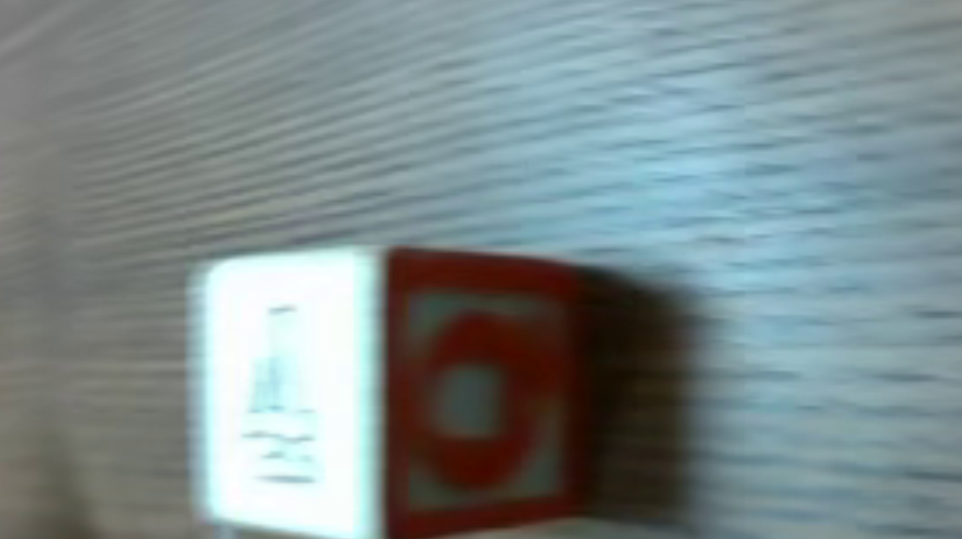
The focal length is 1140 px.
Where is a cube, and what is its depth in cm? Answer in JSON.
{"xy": [390, 355], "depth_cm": 11.0}
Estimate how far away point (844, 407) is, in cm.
11.0
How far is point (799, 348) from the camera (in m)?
0.113
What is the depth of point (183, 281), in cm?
18.6
